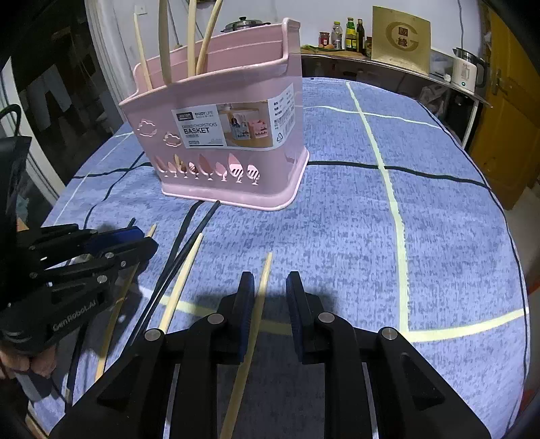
Input: Roughly how far is pixel (273, 91) from the table at pixel (422, 220) in the actual scene (centimeters)? A rough figure will do.
Output: Approximately 15 centimeters
Input: Is the table at pixel (422, 220) more than 30 centimeters from where the picture was taken? True or false?
Output: False
Input: Does the camera see pixel (344, 203) from a shorter distance than pixel (296, 377)? True or false?
Output: False
Input: Given pixel (141, 309) and pixel (381, 319), return the one closer to the camera.
Output: Pixel (381, 319)
Input: Find which of pixel (270, 176) and pixel (273, 91) lies farther from the camera.
Output: Pixel (270, 176)
